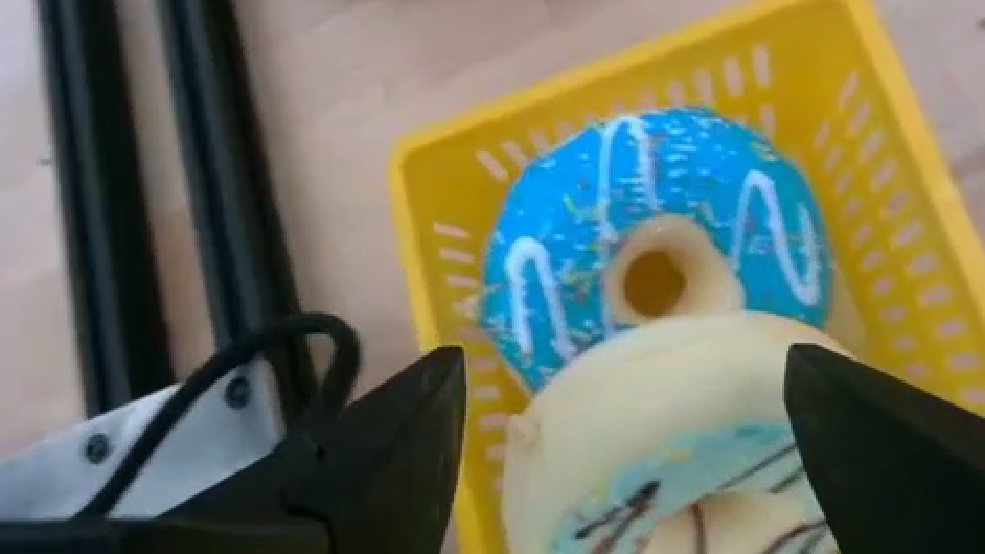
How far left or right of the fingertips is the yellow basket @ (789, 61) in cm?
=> 4.5 cm right.
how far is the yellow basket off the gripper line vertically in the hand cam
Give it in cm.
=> 4.3 cm up.
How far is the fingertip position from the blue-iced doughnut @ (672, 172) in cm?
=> 5.9 cm.
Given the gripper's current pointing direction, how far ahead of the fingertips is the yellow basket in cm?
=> 7.1 cm.
